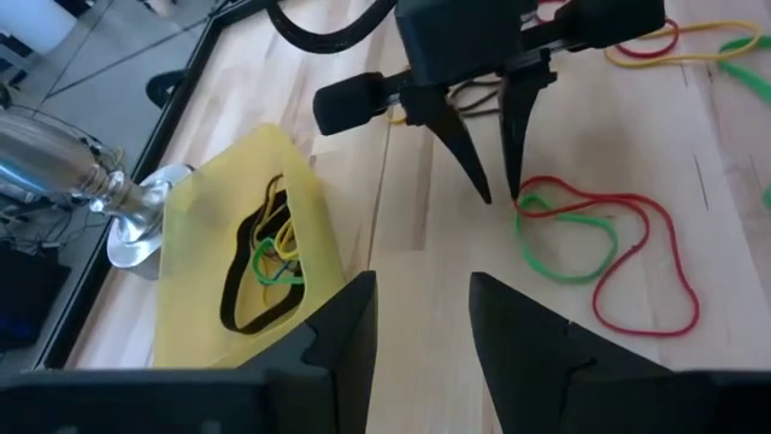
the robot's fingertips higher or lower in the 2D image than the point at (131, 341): Higher.
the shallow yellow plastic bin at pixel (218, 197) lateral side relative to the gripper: Left.
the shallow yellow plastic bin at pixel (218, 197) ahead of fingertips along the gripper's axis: 0.255 m.
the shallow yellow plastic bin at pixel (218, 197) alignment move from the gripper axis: Left by 0.172 m / down by 0.049 m.
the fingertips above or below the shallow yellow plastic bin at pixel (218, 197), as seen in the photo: Below.
